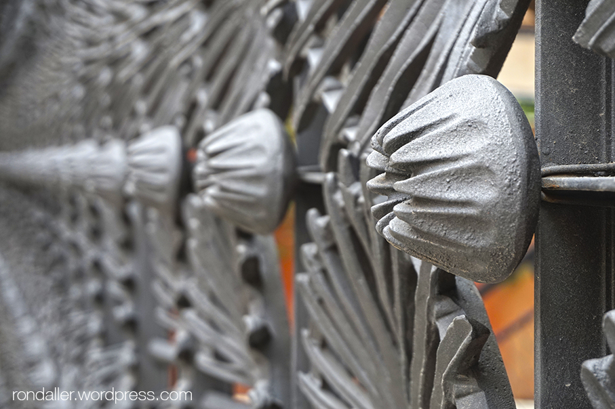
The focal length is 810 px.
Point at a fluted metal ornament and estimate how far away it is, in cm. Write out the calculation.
Location: (459, 179)
Edges: (451, 81), (469, 278)
Size in the image = √((469 − 451)² + (278 − 81)²) = 198 px
True size ≈ 8.5 cm
Distance from the camera = focal length × true size / size in the image = 810 × 8.5 / 198 = 34.8 cm
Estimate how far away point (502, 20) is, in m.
0.364
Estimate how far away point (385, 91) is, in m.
0.424
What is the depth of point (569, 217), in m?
0.355
